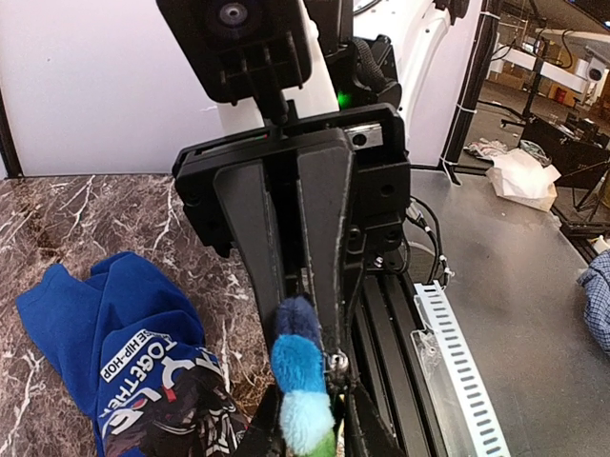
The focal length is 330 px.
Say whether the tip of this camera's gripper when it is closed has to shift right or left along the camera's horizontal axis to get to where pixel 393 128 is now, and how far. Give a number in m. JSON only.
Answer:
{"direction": "right", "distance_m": 0.037}

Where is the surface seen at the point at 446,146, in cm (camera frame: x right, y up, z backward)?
(31.8, 17.5, -65.0)

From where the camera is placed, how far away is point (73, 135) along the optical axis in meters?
0.551

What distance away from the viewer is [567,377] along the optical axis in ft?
0.945

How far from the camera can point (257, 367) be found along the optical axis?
0.991ft

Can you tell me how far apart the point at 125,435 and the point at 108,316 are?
0.453ft

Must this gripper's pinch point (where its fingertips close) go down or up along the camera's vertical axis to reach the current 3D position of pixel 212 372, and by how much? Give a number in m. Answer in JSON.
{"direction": "down", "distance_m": 0.064}

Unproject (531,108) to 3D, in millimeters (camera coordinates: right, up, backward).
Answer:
(3147, 1615, -3484)

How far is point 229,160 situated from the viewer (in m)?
0.122

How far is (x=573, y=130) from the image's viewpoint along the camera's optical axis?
2.580 meters

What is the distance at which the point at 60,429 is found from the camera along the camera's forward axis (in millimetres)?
207

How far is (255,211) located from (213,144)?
48mm

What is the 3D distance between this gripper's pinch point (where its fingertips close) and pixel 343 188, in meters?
0.069

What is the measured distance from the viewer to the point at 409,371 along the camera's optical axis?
1.025 ft

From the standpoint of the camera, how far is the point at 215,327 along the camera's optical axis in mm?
331

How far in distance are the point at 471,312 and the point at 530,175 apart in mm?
398

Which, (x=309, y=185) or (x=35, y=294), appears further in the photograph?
(x=35, y=294)

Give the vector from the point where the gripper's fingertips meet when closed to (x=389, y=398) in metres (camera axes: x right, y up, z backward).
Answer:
(0.087, -0.118, -0.196)

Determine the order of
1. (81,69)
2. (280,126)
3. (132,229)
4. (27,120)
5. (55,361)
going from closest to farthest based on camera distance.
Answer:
(280,126), (55,361), (132,229), (81,69), (27,120)

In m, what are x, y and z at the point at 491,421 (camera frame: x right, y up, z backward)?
(0.198, -0.202, -0.257)

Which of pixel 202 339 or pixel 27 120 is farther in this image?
pixel 27 120

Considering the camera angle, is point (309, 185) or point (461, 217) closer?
point (309, 185)

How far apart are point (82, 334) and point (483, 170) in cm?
83.5

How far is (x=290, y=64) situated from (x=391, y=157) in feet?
0.221

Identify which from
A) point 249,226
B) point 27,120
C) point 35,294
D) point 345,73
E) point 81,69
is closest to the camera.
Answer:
point 249,226

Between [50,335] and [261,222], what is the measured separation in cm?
31.1

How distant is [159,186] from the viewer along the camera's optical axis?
0.532m
